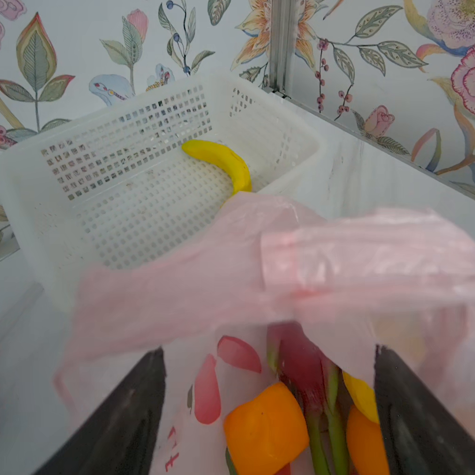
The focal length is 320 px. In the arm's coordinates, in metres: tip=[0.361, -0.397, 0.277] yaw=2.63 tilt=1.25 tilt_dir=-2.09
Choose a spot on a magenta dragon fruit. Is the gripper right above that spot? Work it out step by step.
Magenta dragon fruit: pixel (300, 365)
Where the gripper would land: (260, 462)
Error right in the image ≈ 0.035 m
Error up in the image ≈ 0.066 m
Image right, in the arm's axes = (cos(yaw), sin(yaw)) = (cos(2.63), sin(2.63)) = (-0.872, 0.490)
Image up, in the arm's axes = (-sin(yaw), cos(yaw)) = (-0.490, -0.872)
Move = error right · image right + error up · image up = 0.035 · (-0.872, 0.490) + 0.066 · (-0.490, -0.872) = (-0.063, -0.040) m
Target = tip + move = (0.361, -0.397) + (-0.063, -0.040) = (0.298, -0.437) m
Length of the move = √((-0.063)² + (-0.040)²) = 0.075 m
Lined up (within 0.02 m)? 0.075 ≥ 0.02, so no
